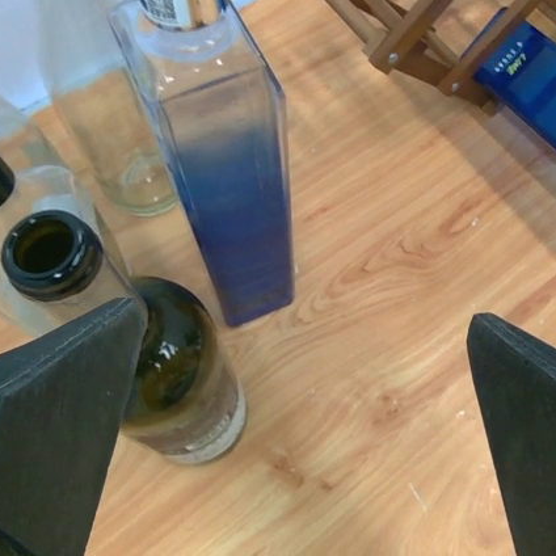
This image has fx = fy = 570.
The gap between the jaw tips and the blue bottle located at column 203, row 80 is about 11.8 centimetres.
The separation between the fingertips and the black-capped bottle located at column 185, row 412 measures 14.1 centimetres.
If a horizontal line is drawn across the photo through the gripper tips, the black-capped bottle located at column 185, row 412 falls below it.
